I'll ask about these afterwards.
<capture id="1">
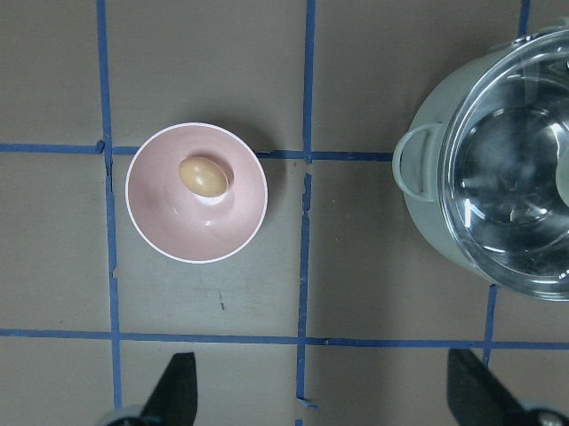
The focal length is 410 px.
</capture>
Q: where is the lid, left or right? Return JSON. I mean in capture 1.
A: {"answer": "right"}
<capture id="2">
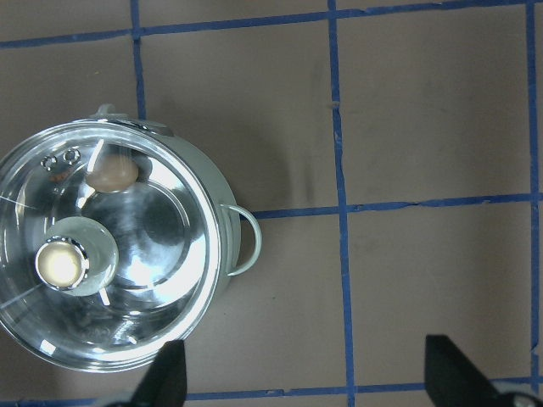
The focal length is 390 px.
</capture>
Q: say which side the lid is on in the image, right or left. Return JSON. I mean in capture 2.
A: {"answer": "left"}
